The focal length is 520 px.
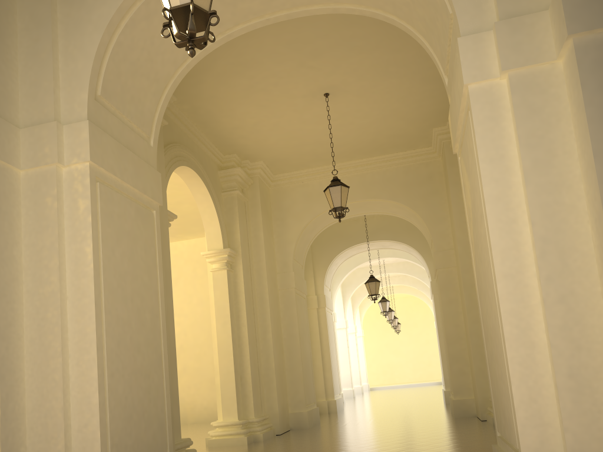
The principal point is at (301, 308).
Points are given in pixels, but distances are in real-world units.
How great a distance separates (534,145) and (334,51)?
18.3 ft

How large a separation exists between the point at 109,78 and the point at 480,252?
4.23m

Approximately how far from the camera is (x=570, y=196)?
13.0 feet

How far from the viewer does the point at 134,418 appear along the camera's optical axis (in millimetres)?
5332

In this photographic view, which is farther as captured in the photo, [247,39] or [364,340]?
[364,340]

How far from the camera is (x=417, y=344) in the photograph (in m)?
38.4

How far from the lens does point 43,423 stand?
477 cm

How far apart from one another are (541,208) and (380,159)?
9.48m

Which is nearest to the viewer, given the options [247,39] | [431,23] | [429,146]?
[431,23]

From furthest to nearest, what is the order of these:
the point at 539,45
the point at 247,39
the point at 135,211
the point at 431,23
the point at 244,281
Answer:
the point at 244,281, the point at 247,39, the point at 135,211, the point at 431,23, the point at 539,45

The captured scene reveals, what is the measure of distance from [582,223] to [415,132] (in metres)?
8.63

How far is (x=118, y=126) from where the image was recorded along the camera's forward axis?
5.69 metres

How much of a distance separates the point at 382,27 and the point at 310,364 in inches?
335

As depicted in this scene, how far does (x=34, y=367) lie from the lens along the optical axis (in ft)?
15.9

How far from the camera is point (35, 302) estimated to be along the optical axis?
4935mm

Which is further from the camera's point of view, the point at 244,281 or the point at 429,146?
the point at 429,146

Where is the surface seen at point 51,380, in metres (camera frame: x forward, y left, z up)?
(4.80, 2.33, -0.67)

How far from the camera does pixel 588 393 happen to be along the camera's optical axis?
12.4 feet

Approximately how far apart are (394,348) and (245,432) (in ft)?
95.6

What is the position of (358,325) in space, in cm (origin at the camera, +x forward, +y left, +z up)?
(3408, -379, -116)

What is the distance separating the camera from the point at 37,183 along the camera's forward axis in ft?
16.7

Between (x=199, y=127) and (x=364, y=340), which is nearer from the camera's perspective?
(x=199, y=127)

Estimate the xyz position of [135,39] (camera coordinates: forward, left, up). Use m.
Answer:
(5.61, 1.81, 2.93)
